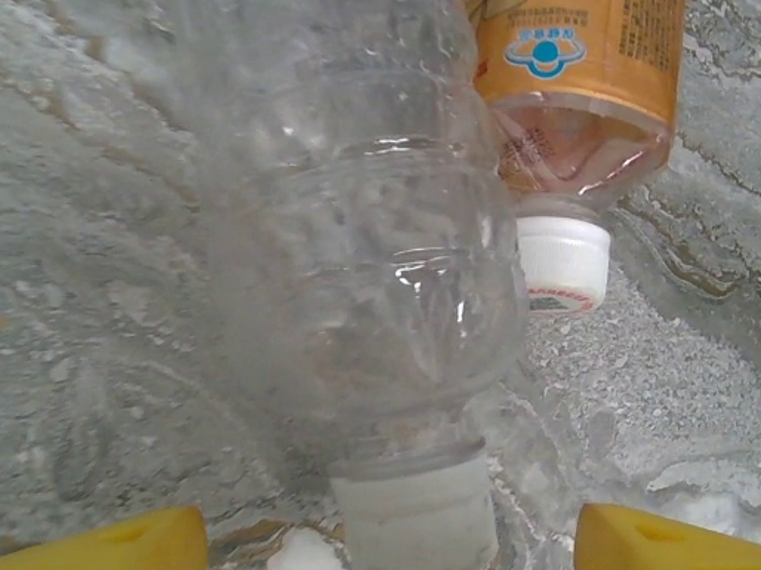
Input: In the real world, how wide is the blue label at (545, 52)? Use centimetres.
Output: 1.1 cm
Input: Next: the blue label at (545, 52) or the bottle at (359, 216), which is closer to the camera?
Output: The bottle
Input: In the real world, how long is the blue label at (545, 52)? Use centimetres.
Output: 1.7 cm
